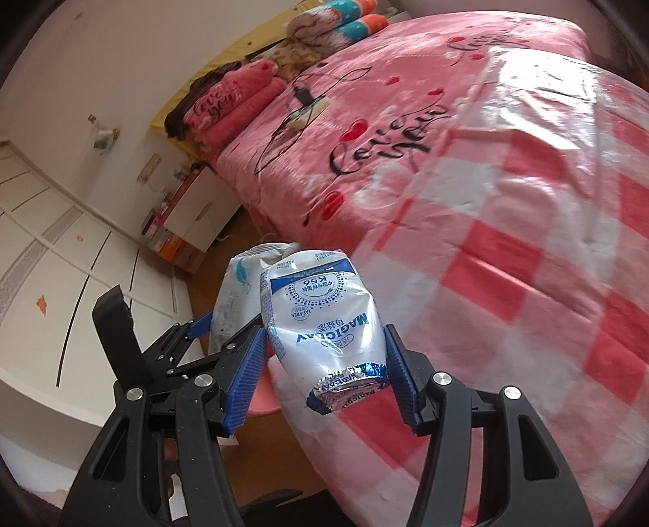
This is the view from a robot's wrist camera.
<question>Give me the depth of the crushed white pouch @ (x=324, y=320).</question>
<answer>0.110 m</answer>
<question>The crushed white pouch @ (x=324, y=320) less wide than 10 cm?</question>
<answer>yes</answer>
